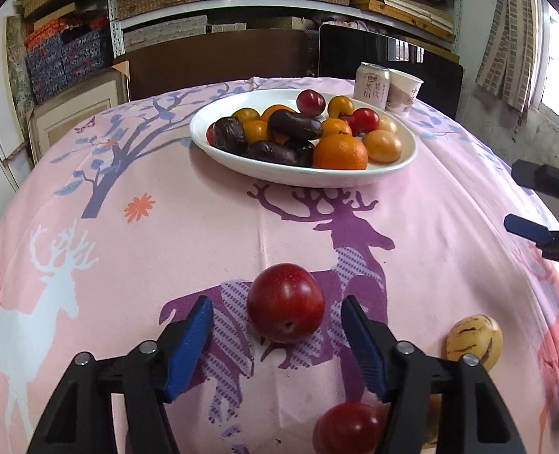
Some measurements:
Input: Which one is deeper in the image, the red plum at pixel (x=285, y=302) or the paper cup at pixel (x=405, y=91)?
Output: the paper cup
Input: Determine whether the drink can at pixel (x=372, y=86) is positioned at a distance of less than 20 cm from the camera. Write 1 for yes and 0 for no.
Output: 0
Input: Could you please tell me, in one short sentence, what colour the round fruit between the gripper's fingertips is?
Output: The round fruit is dark red.
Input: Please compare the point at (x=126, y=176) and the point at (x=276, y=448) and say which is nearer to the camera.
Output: the point at (x=276, y=448)
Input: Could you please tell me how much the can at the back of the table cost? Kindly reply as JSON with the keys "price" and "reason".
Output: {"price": null, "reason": "The photo doesn't show what the can cost, so I can't tell."}
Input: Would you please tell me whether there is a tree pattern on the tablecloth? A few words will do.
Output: Yes, there is.
